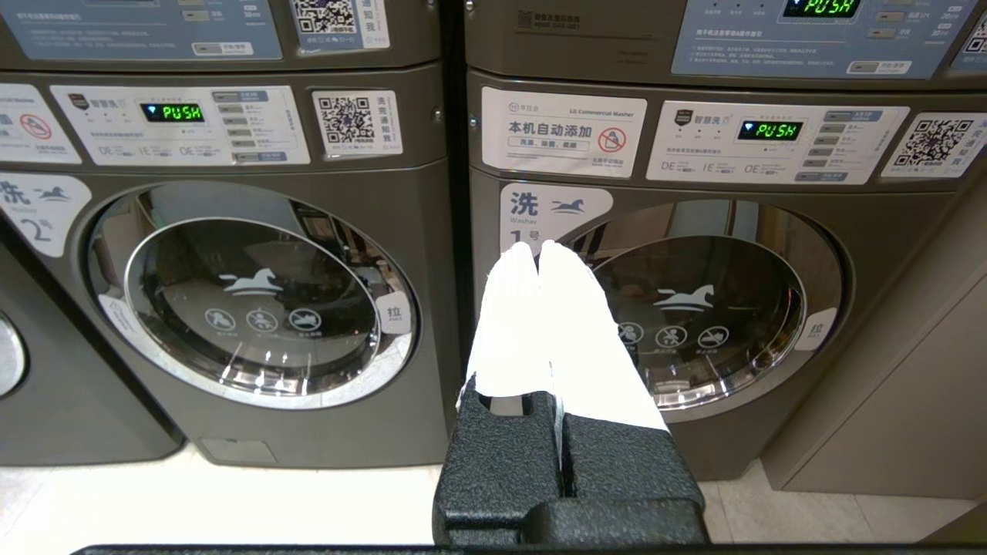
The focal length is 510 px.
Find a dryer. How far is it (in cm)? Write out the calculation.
Location: (241, 237)
Endpoints: (51, 273), (451, 264)
Span in pixels = sqrt((451 - 51)^2 + (273 - 264)^2) = 400 px
True span: about 64.9 cm
Depth = focal length * true span / span in pixels = 510 * 64.9 / 400 = 82.7 cm
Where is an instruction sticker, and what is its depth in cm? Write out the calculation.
Location: (553, 133)
Endpoints: (483, 127), (638, 139)
Span in pixels = sqrt((638 - 483)^2 + (139 - 127)^2) = 155 px
True span: about 19.2 cm
Depth = focal length * true span / span in pixels = 510 * 19.2 / 155 = 63.2 cm
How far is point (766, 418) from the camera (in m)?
1.08
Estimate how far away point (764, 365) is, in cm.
93.9
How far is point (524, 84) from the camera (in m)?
0.58
